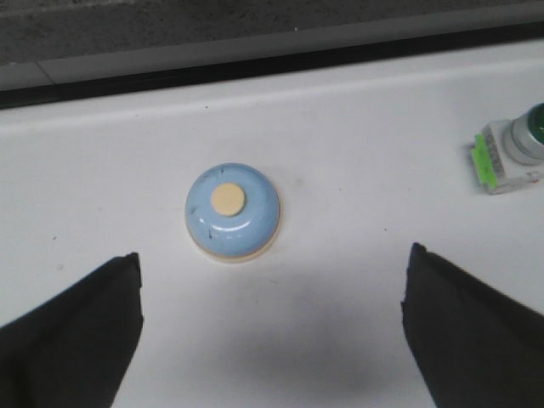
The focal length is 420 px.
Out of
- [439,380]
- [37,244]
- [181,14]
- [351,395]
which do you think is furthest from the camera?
[37,244]

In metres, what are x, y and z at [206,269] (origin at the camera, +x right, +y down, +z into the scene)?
(-0.043, 0.055, 0.271)

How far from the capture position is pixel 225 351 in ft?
0.841

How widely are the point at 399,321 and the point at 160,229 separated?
0.165 metres

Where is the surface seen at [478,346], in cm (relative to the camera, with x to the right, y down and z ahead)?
(3.8, 3.0, 7.8)

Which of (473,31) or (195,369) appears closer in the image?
(195,369)

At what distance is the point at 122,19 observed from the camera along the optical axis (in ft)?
0.744

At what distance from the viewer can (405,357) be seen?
257 mm

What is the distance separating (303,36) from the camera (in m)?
0.279

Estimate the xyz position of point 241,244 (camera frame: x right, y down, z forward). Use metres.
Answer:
(-0.018, 0.035, 0.247)

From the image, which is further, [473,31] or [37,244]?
[473,31]

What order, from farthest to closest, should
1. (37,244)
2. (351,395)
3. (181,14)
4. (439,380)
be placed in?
(37,244) > (351,395) > (181,14) > (439,380)

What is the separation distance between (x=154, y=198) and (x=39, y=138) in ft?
0.307

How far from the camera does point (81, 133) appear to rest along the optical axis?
29.6 centimetres

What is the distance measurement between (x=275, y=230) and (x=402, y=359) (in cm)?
11.0

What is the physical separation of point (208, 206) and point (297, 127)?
0.319ft

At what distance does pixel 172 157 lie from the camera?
292 millimetres

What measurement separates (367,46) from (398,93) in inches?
1.68

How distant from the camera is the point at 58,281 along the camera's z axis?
265mm

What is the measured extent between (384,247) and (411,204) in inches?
1.43

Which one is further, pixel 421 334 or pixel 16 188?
pixel 16 188

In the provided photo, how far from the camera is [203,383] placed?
25.1 cm

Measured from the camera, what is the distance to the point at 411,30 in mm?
295
